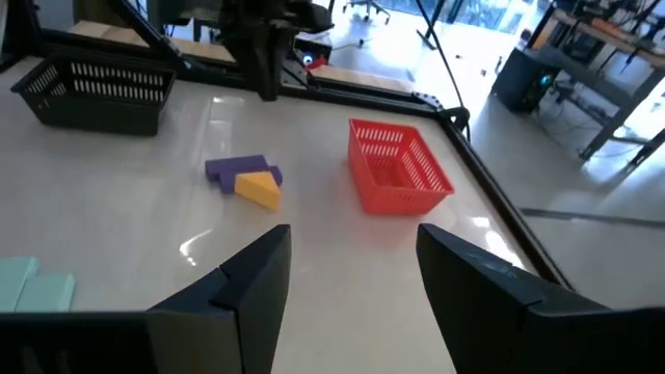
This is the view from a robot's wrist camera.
When listing objects in order starting from the image's left edge, does the purple block at pixel 227,176 come after or before the gripper? Answer: before
Suppose the purple block at pixel 227,176 and the teal block at pixel 47,294 swapped spots. In the image, which side of the purple block at pixel 227,176 would the teal block at pixel 47,294 then be on: left or right? Answer: right
Should the photographer's focus distance for the teal block at pixel 47,294 be set nearer or farther compared with that for the purple block at pixel 227,176? Answer: nearer
